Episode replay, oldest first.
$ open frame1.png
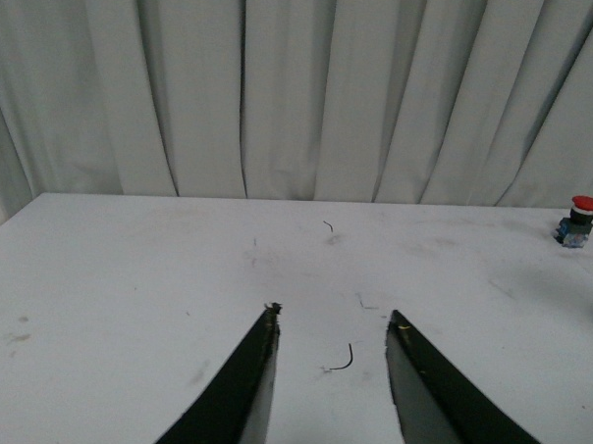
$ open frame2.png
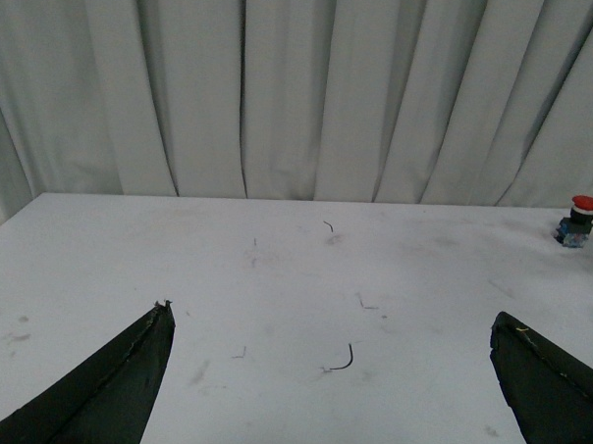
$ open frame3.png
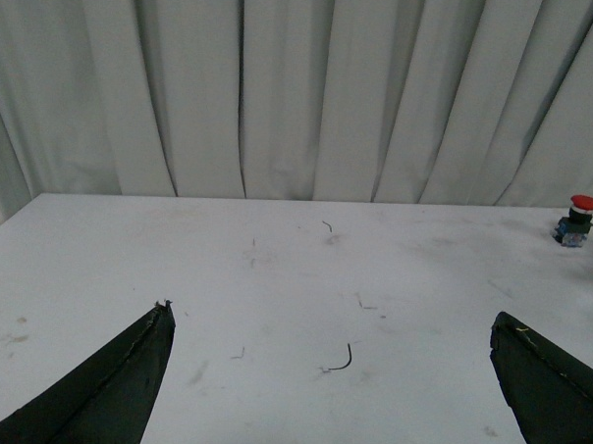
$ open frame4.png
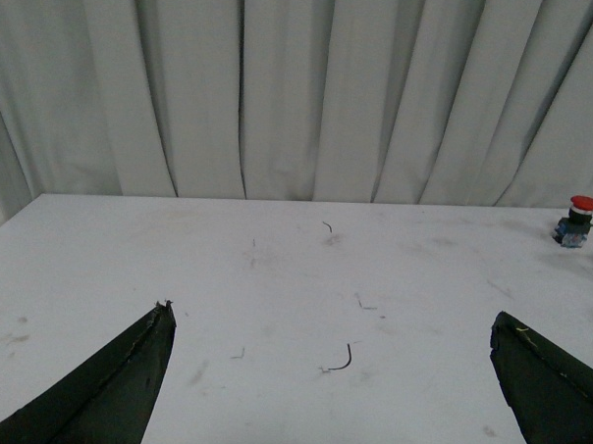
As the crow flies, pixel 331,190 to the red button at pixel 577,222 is 15 inches.
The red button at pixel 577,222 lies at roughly 24 inches from the camera.
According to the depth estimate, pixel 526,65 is 22 inches from the camera.
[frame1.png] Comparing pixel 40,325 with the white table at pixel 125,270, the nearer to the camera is pixel 40,325.
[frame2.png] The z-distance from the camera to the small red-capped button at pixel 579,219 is 23 inches.
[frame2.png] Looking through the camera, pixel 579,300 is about 20 inches away.
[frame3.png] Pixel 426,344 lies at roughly 17 inches from the camera.
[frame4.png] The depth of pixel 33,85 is 23 inches.
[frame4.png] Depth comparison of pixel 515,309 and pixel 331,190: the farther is pixel 331,190.
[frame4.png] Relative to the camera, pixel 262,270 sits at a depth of 21 inches.
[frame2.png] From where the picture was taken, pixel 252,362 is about 16 inches away.
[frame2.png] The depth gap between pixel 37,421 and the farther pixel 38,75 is 20 inches.
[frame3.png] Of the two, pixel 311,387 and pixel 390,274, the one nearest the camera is pixel 311,387.
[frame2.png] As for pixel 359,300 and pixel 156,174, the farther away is pixel 156,174.
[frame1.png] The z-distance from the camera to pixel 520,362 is 16 inches.
